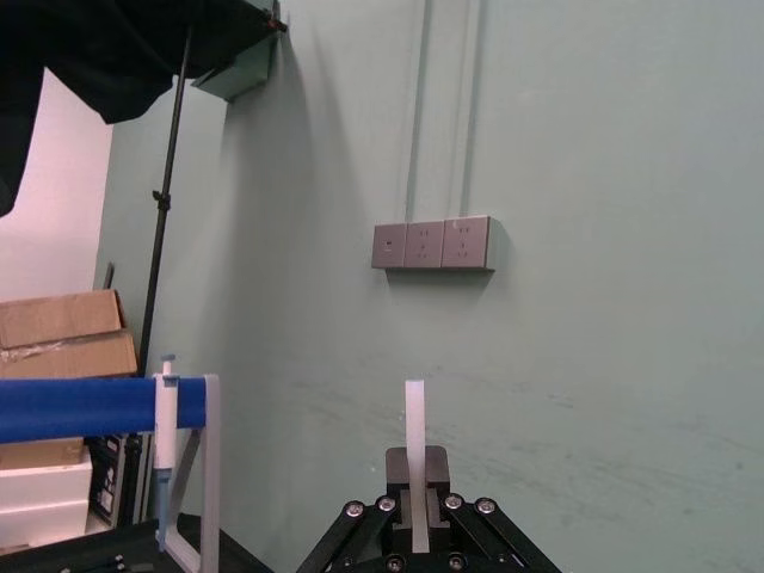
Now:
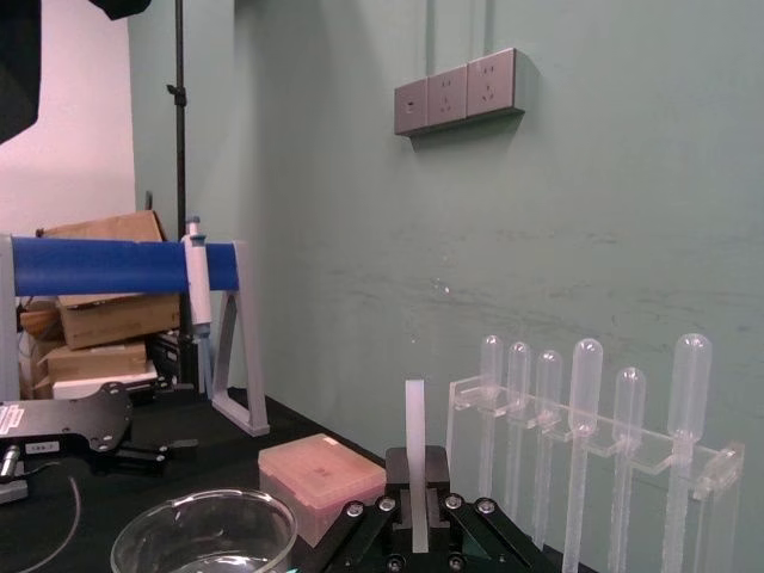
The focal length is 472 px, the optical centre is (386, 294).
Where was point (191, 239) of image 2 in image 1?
[164, 379]
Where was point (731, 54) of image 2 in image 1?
[672, 261]
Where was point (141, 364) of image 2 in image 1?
[75, 454]
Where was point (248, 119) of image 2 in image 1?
[227, 218]
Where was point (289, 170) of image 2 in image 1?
[262, 275]
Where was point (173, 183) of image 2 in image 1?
[139, 261]
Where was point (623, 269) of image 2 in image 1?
[580, 434]
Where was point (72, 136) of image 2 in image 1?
[38, 202]
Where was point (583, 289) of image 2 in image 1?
[542, 447]
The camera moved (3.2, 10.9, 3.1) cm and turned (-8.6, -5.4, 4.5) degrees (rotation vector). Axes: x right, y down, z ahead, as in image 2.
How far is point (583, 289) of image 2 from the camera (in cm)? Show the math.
Match in image 1: (542, 447)
Lens distortion: small
With the camera's turn undone = (542, 447) rotated by (8.6, 5.4, -4.5) degrees = (596, 362)
Shift in y = 362 - 289 = 73 px
Pixels from centre = 362 - 294 = 68 px
Depth = (focal length * move down - pixels from centre * move ahead) / shift = (472 * 10.9 - 68 * 3.1) / 73 = (5144.8 - 210.8) / 73 = 4934 / 73 = 67.6 cm
